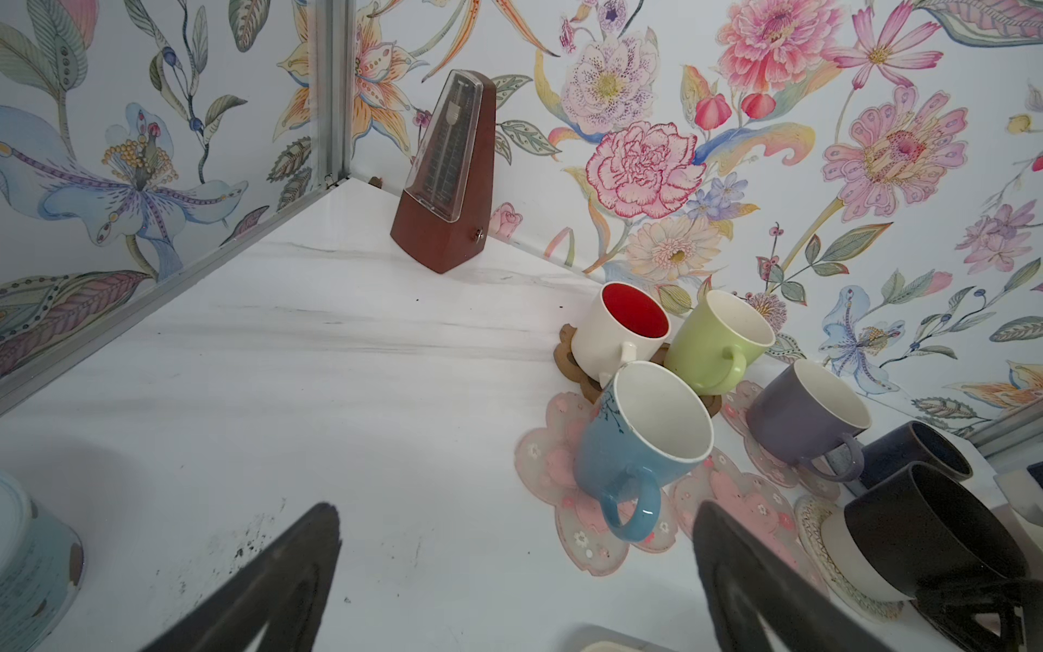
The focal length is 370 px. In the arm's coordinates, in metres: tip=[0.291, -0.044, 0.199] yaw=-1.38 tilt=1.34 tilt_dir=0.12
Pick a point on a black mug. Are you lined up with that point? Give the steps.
Black mug: at (925, 530)
Where the gripper would land if lowered vertically: below the picture
Offset right in the picture ~ 0.389 m
Offset up in the picture ~ 0.080 m
Picture right, in the arm's axes = (cos(yaw), sin(yaw)) = (cos(-1.38), sin(-1.38)) = (0.190, -0.982)
Picture up, in the arm's axes = (-sin(yaw), cos(yaw)) = (0.982, 0.190)
Move = offset right * picture right + offset up * picture up = 0.389 * (0.190, -0.982) + 0.080 * (0.982, 0.190) = (0.152, -0.367) m
Target = tip + move = (0.291, -0.044) + (0.152, -0.367) = (0.443, -0.411) m
Distance to move = sqrt(0.152**2 + (-0.367)**2) = 0.397 m
Lined up (within 0.02 m)? 0.397 >= 0.02, so no
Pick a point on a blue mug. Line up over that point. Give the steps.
Blue mug: at (626, 457)
Where the gripper would land if lowered vertically: below the picture
Offset right in the picture ~ 0.121 m
Offset up in the picture ~ 0.097 m
Picture right, in the arm's axes = (cos(yaw), sin(yaw)) = (cos(-1.38), sin(-1.38)) = (0.190, -0.982)
Picture up, in the arm's axes = (-sin(yaw), cos(yaw)) = (0.982, 0.190)
Move = offset right * picture right + offset up * picture up = 0.121 * (0.190, -0.982) + 0.097 * (0.982, 0.190) = (0.118, -0.100) m
Target = tip + move = (0.291, -0.044) + (0.118, -0.100) = (0.409, -0.144) m
Distance to move = sqrt(0.118**2 + (-0.100)**2) = 0.155 m
Already lined up (within 0.02 m)? 0.155 >= 0.02, so no
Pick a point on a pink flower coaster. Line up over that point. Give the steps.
Pink flower coaster: at (547, 480)
Where the gripper would land if lowered vertically: below the picture
Offset right in the picture ~ 0.095 m
Offset up in the picture ~ 0.117 m
Picture right, in the arm's axes = (cos(yaw), sin(yaw)) = (cos(-1.38), sin(-1.38)) = (0.190, -0.982)
Picture up, in the arm's axes = (-sin(yaw), cos(yaw)) = (0.982, 0.190)
Move = offset right * picture right + offset up * picture up = 0.095 * (0.190, -0.982) + 0.117 * (0.982, 0.190) = (0.133, -0.071) m
Target = tip + move = (0.291, -0.044) + (0.133, -0.071) = (0.424, -0.115) m
Distance to move = sqrt(0.133**2 + (-0.071)**2) = 0.151 m
Already lined up (within 0.02 m)? 0.151 >= 0.02, so no
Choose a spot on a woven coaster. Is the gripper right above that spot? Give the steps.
Woven coaster: at (812, 525)
Where the gripper would land if lowered vertically: below the picture
Offset right in the picture ~ 0.392 m
Offset up in the picture ~ 0.116 m
Picture right, in the arm's axes = (cos(yaw), sin(yaw)) = (cos(-1.38), sin(-1.38)) = (0.190, -0.982)
Picture up, in the arm's axes = (-sin(yaw), cos(yaw)) = (0.982, 0.190)
Move = offset right * picture right + offset up * picture up = 0.392 * (0.190, -0.982) + 0.116 * (0.982, 0.190) = (0.188, -0.363) m
Target = tip + move = (0.291, -0.044) + (0.188, -0.363) = (0.479, -0.407) m
Distance to move = sqrt(0.188**2 + (-0.363)**2) = 0.409 m
Lined up (within 0.02 m)? 0.409 >= 0.02, so no
